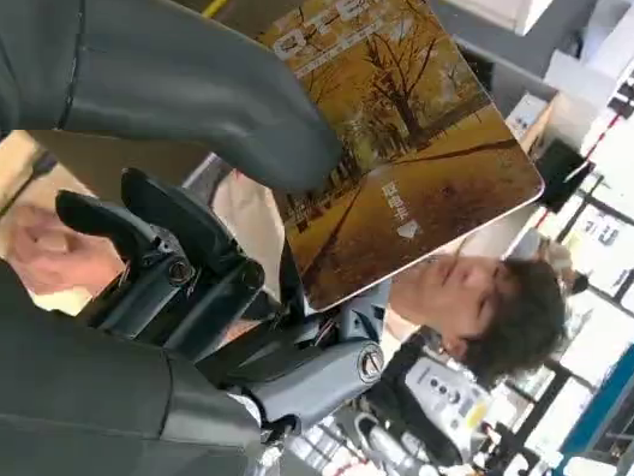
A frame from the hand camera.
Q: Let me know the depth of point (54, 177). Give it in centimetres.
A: About 58 centimetres.
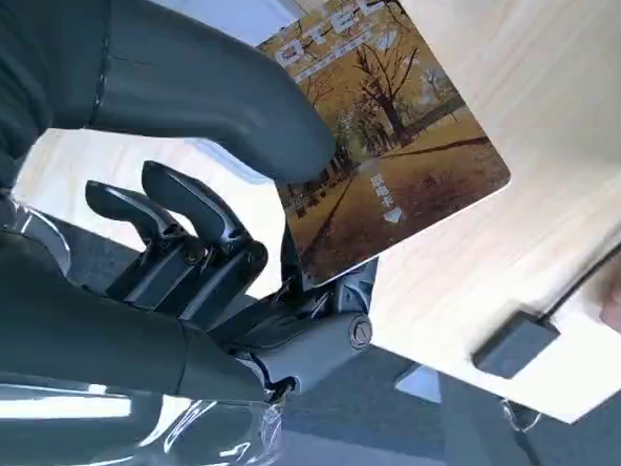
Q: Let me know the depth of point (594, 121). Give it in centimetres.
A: About 30 centimetres.
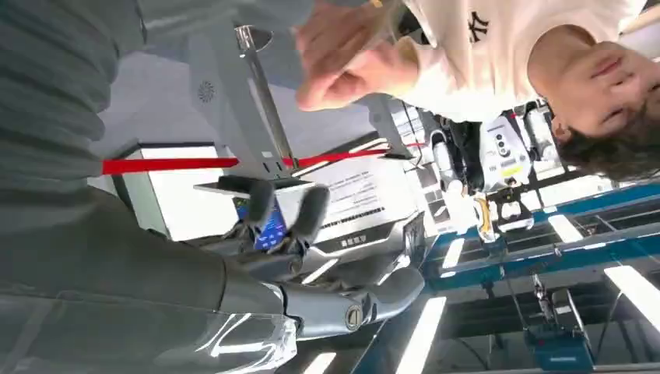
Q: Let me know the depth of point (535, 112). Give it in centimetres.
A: About 193 centimetres.
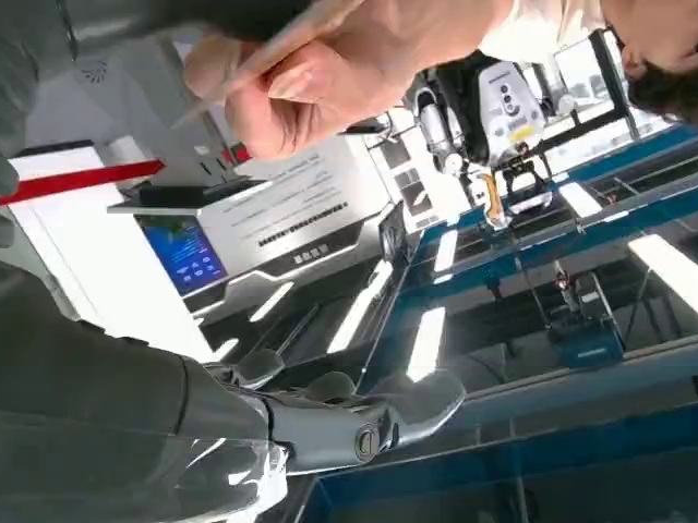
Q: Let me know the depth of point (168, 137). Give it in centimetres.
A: About 140 centimetres.
